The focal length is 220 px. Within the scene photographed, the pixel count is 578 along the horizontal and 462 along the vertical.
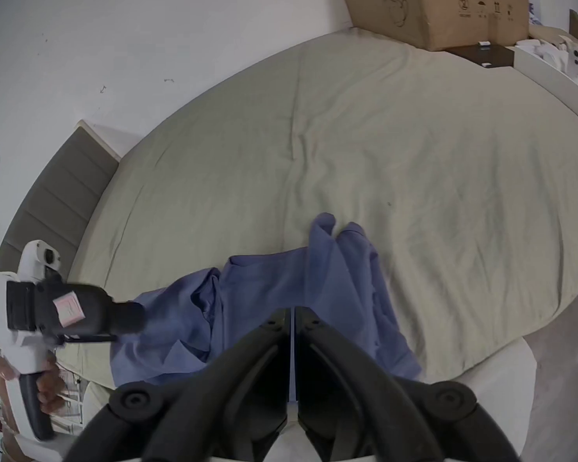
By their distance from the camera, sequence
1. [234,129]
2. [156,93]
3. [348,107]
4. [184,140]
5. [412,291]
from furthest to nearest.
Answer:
[156,93] → [184,140] → [234,129] → [348,107] → [412,291]

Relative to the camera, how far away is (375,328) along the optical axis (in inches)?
6.97

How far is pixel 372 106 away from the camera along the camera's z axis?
328 millimetres

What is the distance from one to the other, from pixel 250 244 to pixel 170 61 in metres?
1.07

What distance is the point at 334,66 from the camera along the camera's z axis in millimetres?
476

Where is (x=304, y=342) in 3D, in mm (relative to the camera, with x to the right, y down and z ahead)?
(6, 43, 79)

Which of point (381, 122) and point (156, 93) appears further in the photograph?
point (156, 93)

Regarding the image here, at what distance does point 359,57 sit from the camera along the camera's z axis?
0.46m

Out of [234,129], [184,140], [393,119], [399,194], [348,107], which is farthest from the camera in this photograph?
[184,140]

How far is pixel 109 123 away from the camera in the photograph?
891mm

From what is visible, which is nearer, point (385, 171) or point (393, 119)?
point (385, 171)

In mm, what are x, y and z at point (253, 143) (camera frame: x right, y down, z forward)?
(-69, -171, 408)

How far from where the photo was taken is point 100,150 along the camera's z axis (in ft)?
3.03

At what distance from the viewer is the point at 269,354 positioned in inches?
2.81

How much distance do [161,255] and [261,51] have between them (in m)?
0.99

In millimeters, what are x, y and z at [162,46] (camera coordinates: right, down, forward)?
(-592, -842, 671)

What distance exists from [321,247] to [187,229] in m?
0.25

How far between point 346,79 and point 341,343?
1.721 feet

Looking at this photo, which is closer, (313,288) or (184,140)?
(313,288)

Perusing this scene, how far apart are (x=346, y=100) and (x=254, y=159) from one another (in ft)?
0.69

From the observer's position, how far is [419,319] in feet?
0.55

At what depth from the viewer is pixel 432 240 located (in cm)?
19.4

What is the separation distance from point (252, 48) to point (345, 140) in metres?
0.88
